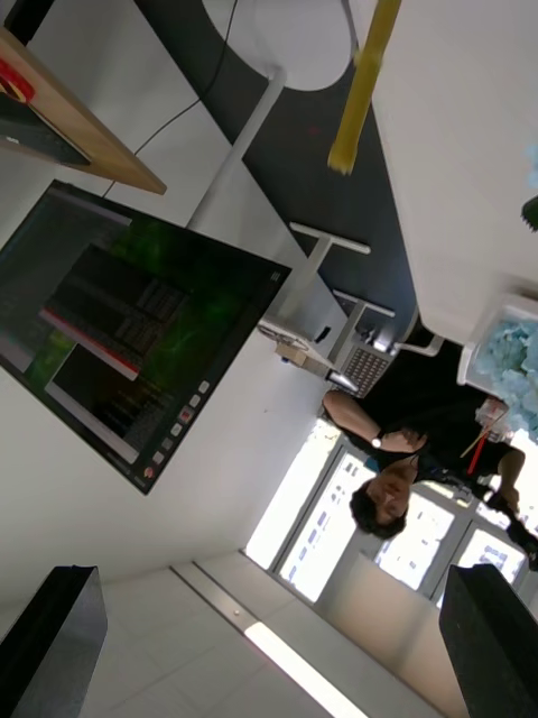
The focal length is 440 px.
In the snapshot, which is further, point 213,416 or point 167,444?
point 213,416

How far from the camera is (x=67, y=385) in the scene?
1201 mm

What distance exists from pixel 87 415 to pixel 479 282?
0.952 meters

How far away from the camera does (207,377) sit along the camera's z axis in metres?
1.043

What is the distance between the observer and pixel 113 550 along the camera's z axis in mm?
2771

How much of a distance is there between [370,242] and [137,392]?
1.901 m

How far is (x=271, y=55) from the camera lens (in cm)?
145.7

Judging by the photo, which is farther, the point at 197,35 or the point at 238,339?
the point at 197,35

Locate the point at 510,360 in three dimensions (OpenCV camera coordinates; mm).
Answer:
(441, 0, 781)

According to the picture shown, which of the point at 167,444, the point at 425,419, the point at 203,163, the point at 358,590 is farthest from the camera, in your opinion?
the point at 358,590

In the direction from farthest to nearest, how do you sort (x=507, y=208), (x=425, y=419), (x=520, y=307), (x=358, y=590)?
(x=358, y=590) → (x=425, y=419) → (x=520, y=307) → (x=507, y=208)

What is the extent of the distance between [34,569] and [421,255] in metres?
2.472

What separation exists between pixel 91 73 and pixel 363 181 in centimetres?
117.6

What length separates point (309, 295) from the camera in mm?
3562

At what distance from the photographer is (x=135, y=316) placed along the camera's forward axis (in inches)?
47.10

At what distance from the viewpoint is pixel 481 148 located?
448 millimetres

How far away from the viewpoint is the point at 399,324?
12.330ft

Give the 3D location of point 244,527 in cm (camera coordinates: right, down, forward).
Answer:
(-18.2, 166.2, 436.7)

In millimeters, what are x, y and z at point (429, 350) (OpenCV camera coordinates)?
(560, -33, 1479)

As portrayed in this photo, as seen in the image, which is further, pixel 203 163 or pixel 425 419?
pixel 203 163

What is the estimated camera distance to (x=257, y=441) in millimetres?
3864

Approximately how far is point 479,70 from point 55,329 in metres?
1.235

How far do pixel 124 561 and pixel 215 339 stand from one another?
2455mm
